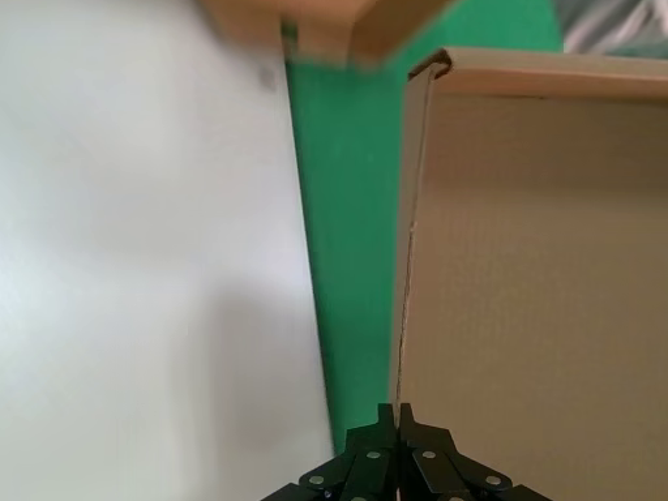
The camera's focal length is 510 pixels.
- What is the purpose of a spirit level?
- A spirit level is used to check whether a surface is perfectly horizontal or vertical.
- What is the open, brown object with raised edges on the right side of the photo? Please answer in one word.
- Box
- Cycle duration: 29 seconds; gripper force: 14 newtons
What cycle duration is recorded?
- The recorded cycle duration is 29 seconds.
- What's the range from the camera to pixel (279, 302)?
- 370 mm, roughly.
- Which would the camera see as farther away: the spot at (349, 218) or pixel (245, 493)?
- Farther: the spot at (349, 218)
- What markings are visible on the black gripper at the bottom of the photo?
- The gripper has several small, round, greyish screw heads on it.
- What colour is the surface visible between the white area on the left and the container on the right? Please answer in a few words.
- A green surface
